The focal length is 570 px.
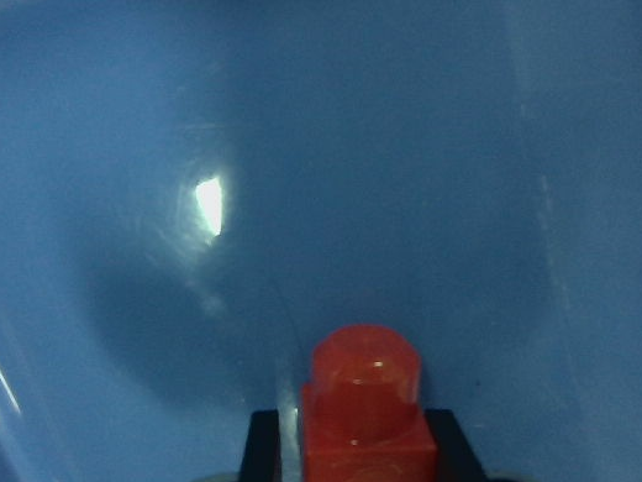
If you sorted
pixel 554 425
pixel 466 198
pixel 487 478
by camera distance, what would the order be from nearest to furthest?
1. pixel 487 478
2. pixel 466 198
3. pixel 554 425

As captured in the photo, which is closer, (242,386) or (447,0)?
(447,0)

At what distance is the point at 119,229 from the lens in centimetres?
14.4

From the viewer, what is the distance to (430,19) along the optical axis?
13.8 centimetres

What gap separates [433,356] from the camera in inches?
6.37

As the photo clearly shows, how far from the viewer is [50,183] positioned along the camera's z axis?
0.458 feet

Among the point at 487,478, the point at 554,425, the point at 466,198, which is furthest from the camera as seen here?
the point at 554,425

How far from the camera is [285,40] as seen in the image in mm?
136

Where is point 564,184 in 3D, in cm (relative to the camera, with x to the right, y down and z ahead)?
(6.4, -1.5, 15.2)

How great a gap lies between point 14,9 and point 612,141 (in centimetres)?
15.0

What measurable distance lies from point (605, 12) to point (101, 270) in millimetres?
141

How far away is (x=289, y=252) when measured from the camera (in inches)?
5.91

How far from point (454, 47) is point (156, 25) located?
72 millimetres

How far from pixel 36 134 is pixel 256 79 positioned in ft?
0.179

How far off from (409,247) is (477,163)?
1.09 inches

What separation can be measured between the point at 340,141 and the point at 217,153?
0.031 meters

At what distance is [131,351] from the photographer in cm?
15.3

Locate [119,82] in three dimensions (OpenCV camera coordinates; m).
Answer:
(-0.048, -0.038, 0.135)

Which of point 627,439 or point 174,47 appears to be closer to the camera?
point 174,47

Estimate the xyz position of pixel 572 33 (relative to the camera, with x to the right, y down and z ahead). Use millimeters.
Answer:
(62, -51, 142)

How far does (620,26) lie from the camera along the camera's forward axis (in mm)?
142

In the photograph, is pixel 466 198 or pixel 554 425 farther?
pixel 554 425

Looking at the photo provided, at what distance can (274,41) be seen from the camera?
0.446 ft
